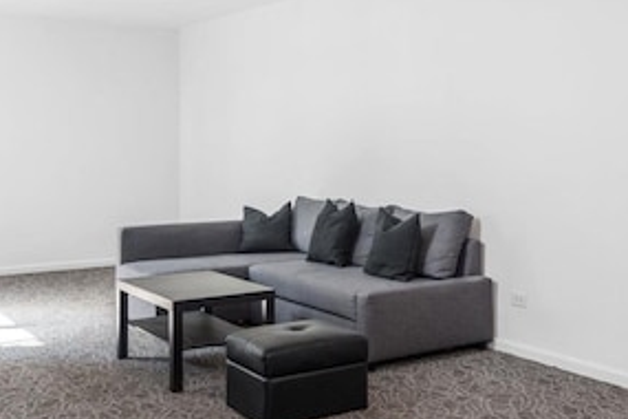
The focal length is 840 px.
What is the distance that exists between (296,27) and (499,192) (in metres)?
2.93

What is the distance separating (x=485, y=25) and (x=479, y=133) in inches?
26.9

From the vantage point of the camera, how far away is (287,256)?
640 cm

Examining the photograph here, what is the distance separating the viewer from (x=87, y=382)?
15.5 ft

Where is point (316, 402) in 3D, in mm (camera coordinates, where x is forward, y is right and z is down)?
(3943, 20, 884)

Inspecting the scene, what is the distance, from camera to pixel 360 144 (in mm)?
6479

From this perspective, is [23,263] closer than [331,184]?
No

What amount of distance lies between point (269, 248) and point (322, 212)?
717mm

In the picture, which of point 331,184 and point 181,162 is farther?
point 181,162

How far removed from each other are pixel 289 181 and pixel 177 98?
8.68 ft

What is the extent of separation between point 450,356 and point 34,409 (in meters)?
2.30

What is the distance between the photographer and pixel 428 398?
4244mm

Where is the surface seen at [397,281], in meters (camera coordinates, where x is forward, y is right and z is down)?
(5.11, 0.52, 0.43)

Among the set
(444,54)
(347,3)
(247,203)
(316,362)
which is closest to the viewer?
(316,362)

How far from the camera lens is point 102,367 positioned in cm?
505

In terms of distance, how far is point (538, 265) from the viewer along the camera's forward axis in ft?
16.0

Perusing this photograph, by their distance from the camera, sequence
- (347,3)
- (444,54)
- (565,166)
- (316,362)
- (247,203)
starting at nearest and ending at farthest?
(316,362), (565,166), (444,54), (347,3), (247,203)

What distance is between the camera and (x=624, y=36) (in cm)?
425

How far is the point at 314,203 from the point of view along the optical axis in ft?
21.7

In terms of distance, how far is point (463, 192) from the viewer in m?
5.45

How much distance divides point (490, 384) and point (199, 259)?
8.21 feet

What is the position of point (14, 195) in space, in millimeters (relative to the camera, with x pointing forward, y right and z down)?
(8702, -2901, -153)

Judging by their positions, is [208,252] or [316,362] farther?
[208,252]
